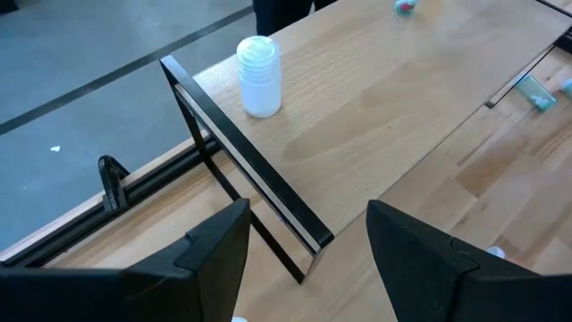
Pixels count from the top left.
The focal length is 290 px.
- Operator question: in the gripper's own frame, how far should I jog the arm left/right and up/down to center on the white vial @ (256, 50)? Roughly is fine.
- left: 33 mm; up: 61 mm
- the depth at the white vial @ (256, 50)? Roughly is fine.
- approximately 212 mm
